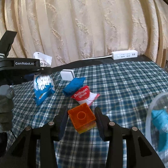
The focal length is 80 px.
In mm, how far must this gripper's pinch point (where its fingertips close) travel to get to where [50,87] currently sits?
101

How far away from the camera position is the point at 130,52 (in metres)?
0.41

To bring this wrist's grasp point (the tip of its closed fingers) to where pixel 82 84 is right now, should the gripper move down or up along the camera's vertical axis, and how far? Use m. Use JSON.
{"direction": "up", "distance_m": 0.039}

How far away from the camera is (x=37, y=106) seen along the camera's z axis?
265 mm

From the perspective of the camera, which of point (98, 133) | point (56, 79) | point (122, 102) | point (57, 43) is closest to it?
point (98, 133)

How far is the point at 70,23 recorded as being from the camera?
342mm

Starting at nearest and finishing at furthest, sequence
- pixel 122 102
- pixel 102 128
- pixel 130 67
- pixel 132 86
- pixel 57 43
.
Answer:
1. pixel 102 128
2. pixel 122 102
3. pixel 132 86
4. pixel 130 67
5. pixel 57 43

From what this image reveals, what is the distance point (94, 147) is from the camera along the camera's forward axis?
0.425ft

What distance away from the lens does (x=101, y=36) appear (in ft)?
1.30

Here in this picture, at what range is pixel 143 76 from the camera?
26.7 cm

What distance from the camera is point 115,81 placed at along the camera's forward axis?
285 mm

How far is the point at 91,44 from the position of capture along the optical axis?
0.43m

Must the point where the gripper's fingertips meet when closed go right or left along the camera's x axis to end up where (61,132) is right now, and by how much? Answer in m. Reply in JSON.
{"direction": "left", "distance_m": 0.019}

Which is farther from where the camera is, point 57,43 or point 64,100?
point 57,43

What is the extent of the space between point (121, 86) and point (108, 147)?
199 mm

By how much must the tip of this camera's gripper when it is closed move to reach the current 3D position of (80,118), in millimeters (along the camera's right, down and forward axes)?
(-1, 6, -23)

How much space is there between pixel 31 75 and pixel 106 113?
22.0 centimetres

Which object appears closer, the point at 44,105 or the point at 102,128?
the point at 102,128

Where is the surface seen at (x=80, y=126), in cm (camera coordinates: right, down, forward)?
(-0.4, 5.5, 9.2)

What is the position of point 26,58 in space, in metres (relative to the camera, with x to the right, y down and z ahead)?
(-0.093, -0.042, 0.099)

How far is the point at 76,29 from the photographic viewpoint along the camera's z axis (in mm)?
364

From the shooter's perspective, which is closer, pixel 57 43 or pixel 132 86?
pixel 132 86

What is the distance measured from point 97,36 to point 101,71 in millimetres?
223

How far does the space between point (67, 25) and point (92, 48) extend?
0.669 ft

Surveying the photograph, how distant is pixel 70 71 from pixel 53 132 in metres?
0.28

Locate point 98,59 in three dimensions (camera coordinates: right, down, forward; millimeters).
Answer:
(89, -148, 469)

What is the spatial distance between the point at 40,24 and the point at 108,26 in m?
0.41
